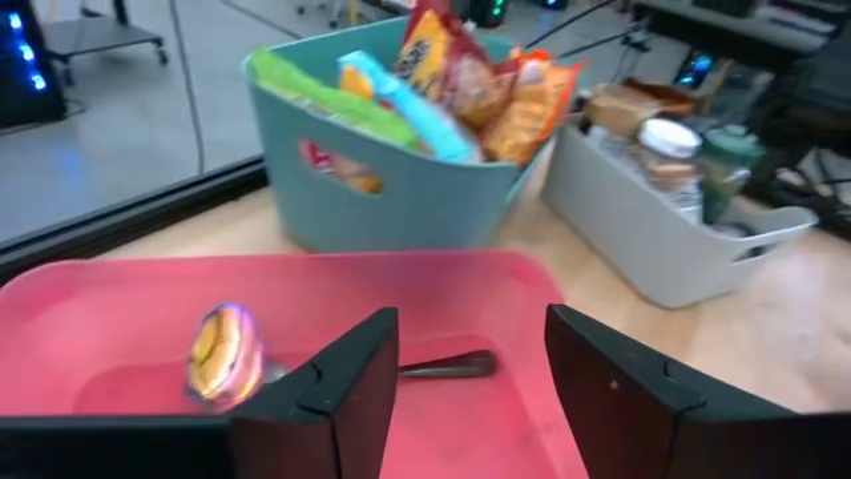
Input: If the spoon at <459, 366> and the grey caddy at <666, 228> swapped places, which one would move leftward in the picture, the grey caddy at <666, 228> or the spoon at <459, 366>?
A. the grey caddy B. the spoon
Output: A. the grey caddy
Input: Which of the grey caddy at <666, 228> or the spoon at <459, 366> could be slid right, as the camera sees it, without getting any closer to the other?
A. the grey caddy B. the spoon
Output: A. the grey caddy
